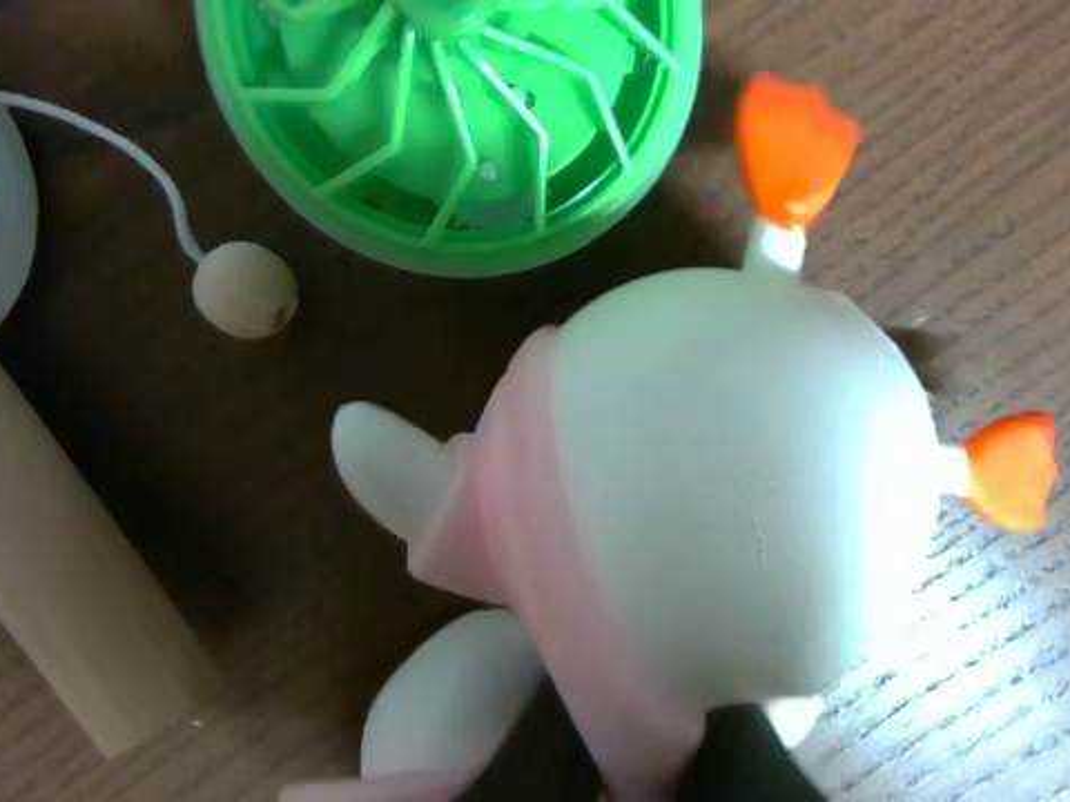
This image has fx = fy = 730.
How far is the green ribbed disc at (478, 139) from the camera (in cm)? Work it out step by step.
Real size ≈ 4.6 cm
Edges: (237, 139), (678, 139)
Size in the image = 678 - 237 = 441 px
Depth = focal length × real size / size in the image = 730 × 4.6 / 441 = 7.6 cm
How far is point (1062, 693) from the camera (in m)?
0.127
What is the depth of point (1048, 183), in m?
0.110
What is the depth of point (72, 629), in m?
0.087
